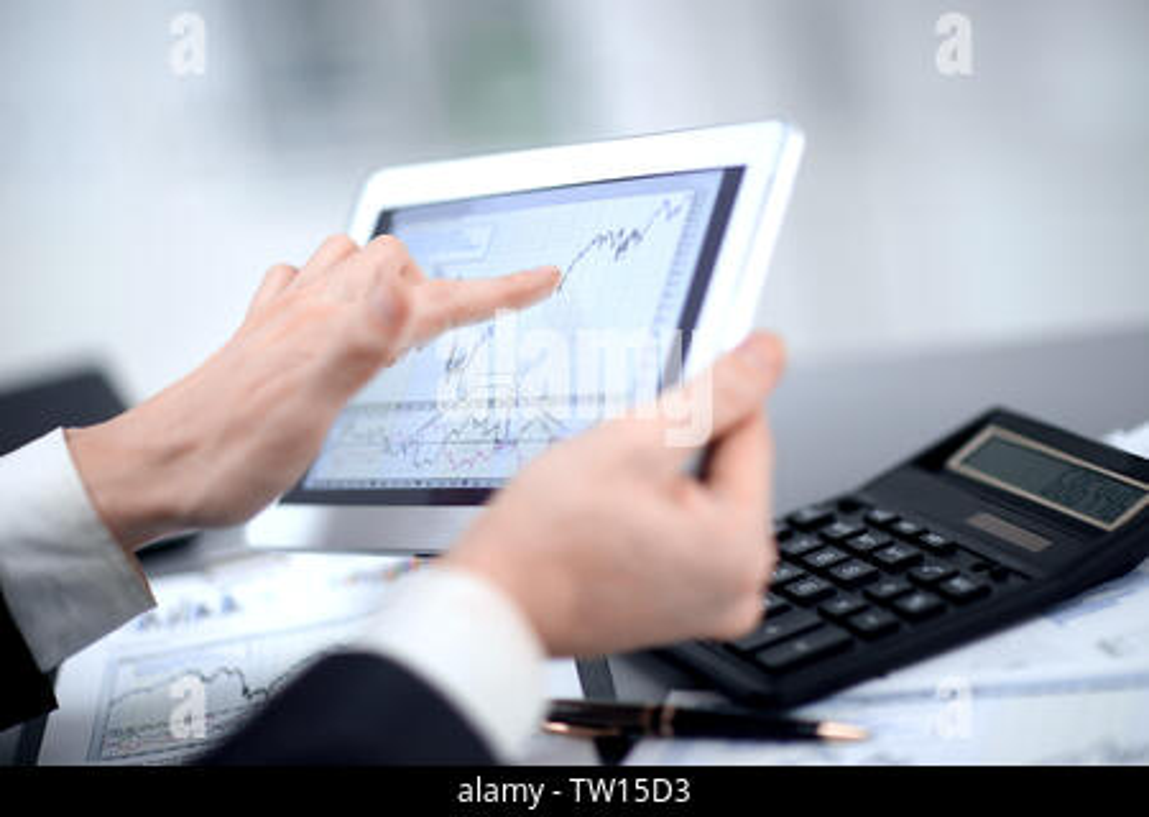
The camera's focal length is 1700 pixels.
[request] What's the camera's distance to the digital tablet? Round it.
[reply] 69 cm
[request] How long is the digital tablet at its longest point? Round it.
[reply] 28 cm
